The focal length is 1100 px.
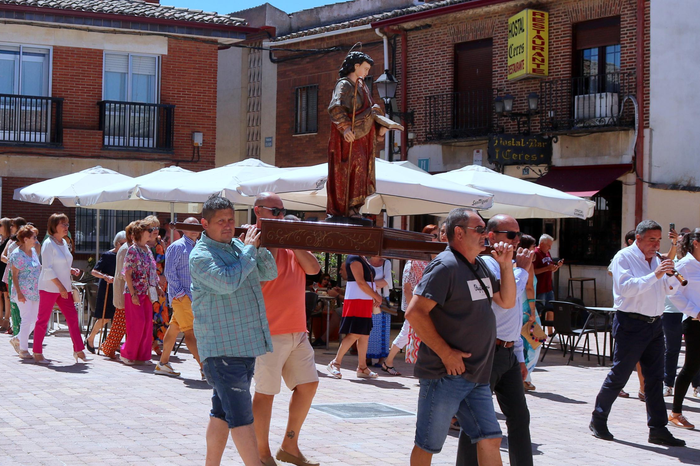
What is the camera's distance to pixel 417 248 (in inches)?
260

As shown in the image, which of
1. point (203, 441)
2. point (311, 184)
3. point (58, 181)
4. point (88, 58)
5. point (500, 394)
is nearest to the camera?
point (500, 394)

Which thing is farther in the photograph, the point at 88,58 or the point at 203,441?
the point at 88,58

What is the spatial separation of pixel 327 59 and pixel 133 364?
17386 mm

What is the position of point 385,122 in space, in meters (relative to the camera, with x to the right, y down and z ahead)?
(0.24, -0.74, 7.41)

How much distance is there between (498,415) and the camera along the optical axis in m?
9.42

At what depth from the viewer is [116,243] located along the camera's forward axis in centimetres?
1346

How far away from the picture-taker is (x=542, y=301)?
1435cm

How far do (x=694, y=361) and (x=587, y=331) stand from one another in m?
5.01

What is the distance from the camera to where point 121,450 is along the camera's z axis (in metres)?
7.64

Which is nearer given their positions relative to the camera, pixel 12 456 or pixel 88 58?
pixel 12 456

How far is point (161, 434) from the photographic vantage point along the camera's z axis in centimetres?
832

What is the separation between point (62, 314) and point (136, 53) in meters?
11.6

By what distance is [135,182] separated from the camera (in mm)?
16450

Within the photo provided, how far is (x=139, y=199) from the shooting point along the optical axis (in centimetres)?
1576

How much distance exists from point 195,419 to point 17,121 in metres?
16.9

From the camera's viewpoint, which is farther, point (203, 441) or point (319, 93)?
point (319, 93)

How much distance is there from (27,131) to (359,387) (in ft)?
50.7

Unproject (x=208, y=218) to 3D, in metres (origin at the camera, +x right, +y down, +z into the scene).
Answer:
(-0.81, -0.08, 6.24)

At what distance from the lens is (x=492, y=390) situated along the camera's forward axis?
21.9 ft

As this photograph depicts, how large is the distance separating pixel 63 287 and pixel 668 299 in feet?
21.9

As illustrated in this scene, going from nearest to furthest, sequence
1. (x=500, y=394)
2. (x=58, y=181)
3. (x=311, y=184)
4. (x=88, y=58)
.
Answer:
(x=500, y=394) → (x=311, y=184) → (x=58, y=181) → (x=88, y=58)

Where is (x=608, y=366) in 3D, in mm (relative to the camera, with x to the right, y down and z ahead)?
(3268, 1694, 14473)
